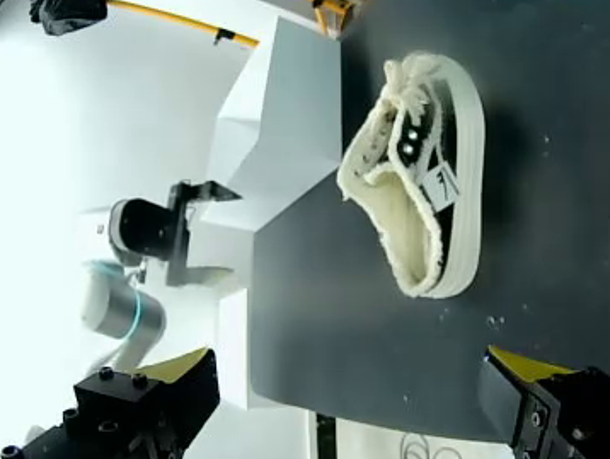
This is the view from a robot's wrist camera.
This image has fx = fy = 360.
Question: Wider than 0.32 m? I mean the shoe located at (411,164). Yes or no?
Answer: No

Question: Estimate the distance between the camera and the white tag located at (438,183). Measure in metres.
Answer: The depth is 0.300 m.

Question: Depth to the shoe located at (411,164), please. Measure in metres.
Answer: Around 0.292 m.

